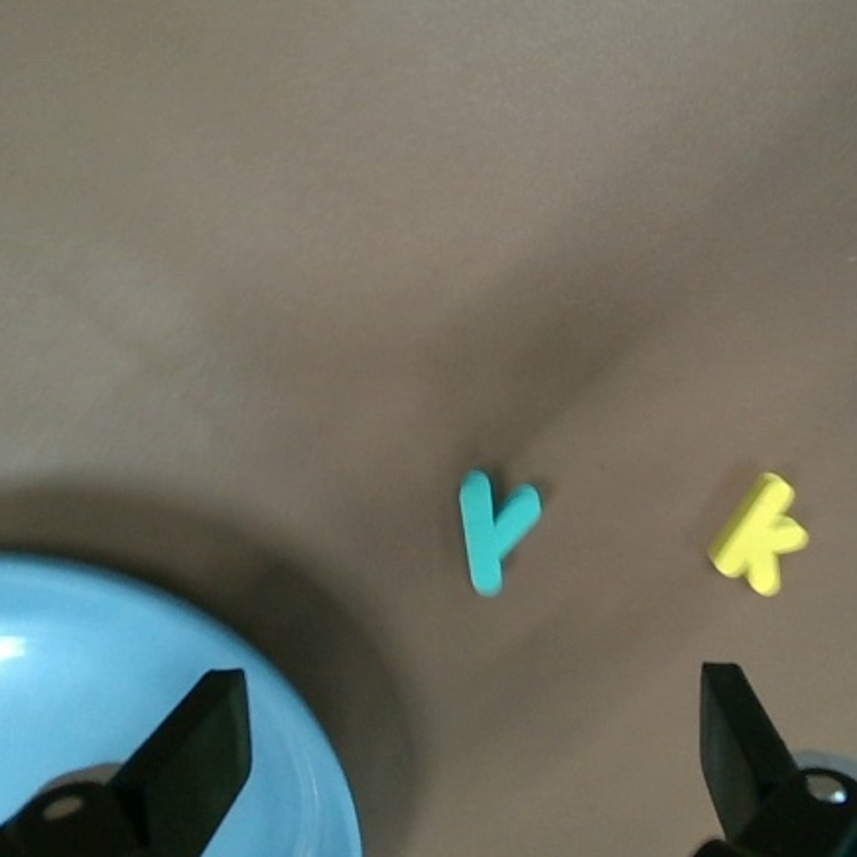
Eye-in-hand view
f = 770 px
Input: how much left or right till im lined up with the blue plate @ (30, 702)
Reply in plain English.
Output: In the left-right direction, the blue plate @ (30, 702) is displaced from the claw by 13.6 centimetres left.
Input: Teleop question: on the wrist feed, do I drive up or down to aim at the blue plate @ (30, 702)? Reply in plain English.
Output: In the wrist camera image, pointing straight at the blue plate @ (30, 702) requires the gripper to move down.
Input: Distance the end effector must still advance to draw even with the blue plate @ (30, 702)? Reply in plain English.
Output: The approach depth from the fingertips to the blue plate @ (30, 702) is about 5.6 centimetres.
